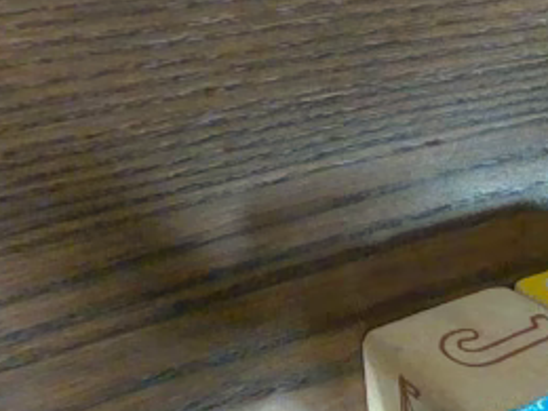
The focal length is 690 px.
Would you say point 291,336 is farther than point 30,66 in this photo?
Yes

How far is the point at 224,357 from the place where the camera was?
3.98 inches

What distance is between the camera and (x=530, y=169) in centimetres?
11.3

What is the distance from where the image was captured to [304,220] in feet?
0.329

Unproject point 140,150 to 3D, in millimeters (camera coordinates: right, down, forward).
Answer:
(-16, -7, 91)

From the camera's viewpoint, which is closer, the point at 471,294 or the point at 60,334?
the point at 60,334

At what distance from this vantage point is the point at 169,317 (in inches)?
3.81

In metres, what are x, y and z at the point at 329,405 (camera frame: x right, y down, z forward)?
(0.009, 0.032, 0.110)

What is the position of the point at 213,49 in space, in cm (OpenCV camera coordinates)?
(-0.7, -2.0, 9.0)

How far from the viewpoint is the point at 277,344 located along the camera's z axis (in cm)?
10.4

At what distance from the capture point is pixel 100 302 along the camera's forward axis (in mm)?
93

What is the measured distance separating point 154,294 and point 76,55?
31mm

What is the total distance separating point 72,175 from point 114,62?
0.048 feet

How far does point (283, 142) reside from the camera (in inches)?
3.81

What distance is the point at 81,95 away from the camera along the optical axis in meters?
0.087

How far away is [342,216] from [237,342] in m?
0.024

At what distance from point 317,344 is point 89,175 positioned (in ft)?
0.136

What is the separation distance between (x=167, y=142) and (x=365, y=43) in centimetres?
3.1

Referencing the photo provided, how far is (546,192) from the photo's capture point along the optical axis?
0.115 meters

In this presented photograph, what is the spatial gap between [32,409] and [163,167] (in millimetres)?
35
